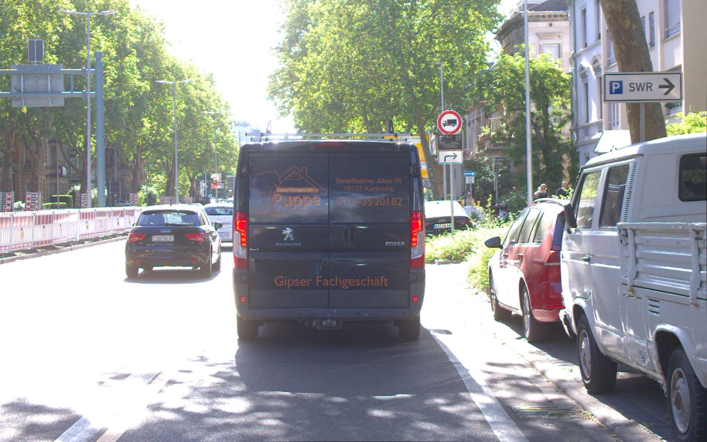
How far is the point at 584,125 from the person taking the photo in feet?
222

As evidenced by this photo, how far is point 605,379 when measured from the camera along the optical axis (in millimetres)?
9496

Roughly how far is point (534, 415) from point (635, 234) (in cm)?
171

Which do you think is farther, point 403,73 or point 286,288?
point 403,73

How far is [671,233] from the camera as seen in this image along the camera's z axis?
7349mm

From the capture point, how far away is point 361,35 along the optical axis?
66.7 meters

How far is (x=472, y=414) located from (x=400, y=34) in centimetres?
5693

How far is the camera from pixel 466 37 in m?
65.2

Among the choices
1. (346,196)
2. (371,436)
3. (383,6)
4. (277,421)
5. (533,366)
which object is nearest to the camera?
(371,436)

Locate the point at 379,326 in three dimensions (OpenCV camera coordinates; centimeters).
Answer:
(31, 117, 1360)

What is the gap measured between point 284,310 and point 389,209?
57.9 inches

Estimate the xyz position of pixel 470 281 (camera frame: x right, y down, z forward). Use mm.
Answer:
(2080, 1140, 22096)

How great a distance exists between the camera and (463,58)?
219 ft

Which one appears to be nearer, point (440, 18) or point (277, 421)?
point (277, 421)

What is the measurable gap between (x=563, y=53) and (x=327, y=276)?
190 feet

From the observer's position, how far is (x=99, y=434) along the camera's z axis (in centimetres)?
820

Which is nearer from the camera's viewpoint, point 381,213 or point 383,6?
point 381,213

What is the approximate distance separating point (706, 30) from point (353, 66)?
86.6 feet

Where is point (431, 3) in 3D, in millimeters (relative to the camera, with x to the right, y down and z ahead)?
(4796, -12575, 75009)

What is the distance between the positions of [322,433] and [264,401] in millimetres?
1311

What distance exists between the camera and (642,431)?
27.0ft

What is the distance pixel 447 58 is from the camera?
2650 inches

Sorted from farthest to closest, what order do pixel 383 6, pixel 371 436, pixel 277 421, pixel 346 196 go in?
pixel 383 6 > pixel 346 196 > pixel 277 421 > pixel 371 436
